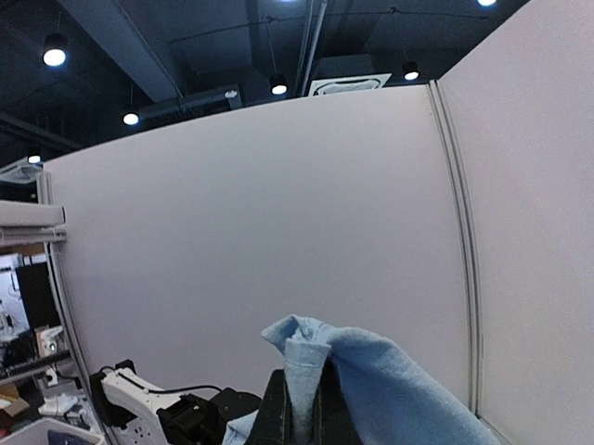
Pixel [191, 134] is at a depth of 0.725 metres.
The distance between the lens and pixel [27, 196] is 2.827 metres.
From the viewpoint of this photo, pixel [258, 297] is 0.718 metres away.
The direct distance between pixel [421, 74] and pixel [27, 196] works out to 5.133 metres.
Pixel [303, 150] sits 0.722 metres from the camera.
